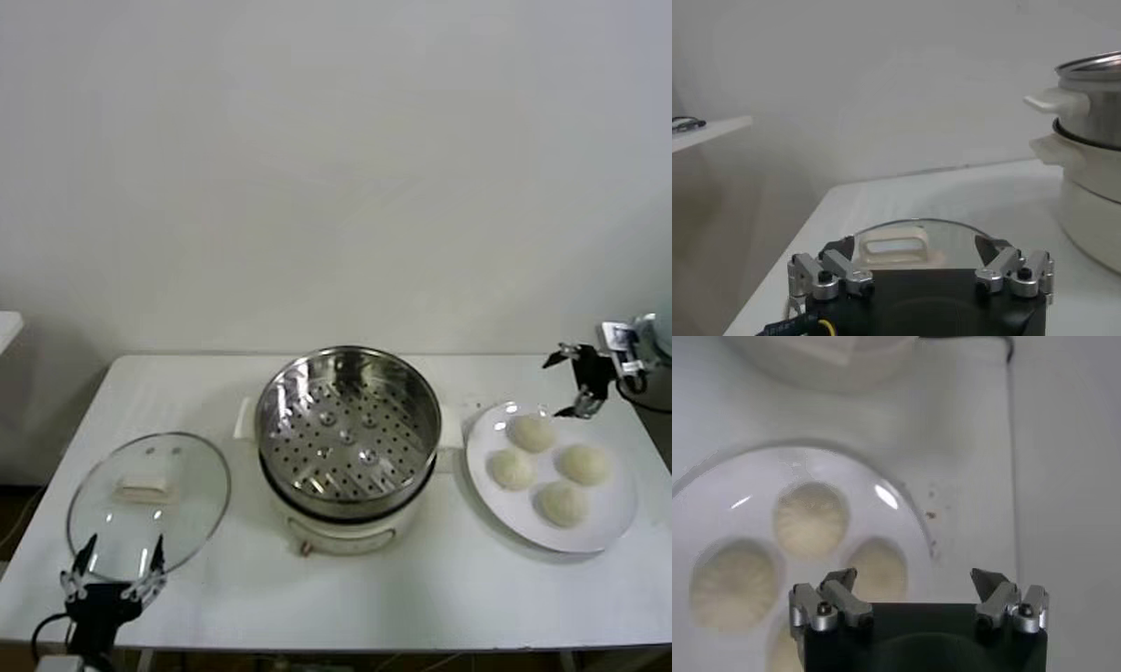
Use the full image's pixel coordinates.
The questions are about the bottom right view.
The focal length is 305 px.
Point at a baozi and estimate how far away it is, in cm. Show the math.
Pixel: (812, 517)
Edge pixels: (773, 519), (848, 519)
Apparent size = 848 - 773 = 75 px
Actual size ≈ 8.6 cm
Distance = focal length × actual size / apparent size = 305 × 8.6 / 75 = 35.0 cm
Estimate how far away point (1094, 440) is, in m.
0.383
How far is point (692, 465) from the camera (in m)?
0.334
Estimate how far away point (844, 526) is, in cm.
37.7
